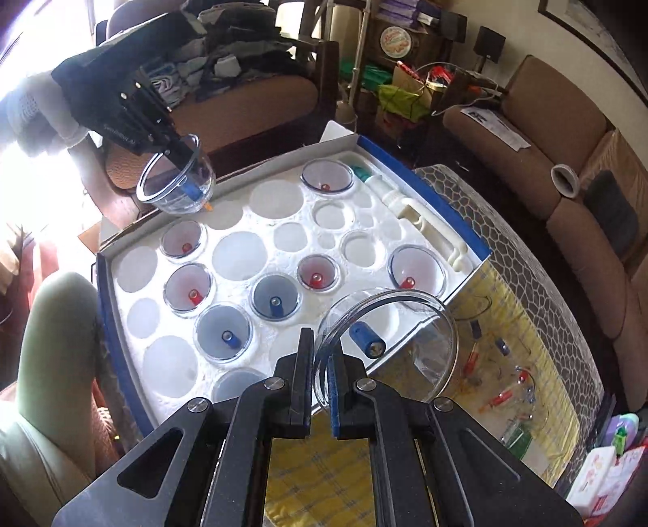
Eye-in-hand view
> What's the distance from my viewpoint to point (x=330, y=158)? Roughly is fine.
Somewhere near 35 cm.
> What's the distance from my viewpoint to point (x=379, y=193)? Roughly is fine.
Somewhere near 32 cm.
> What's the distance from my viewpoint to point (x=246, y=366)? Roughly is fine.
Somewhere near 20 cm.
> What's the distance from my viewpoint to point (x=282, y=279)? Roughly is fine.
Somewhere near 25 cm.
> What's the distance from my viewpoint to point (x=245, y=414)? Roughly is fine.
Somewhere near 6 cm.
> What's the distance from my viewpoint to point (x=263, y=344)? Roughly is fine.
Somewhere near 21 cm.
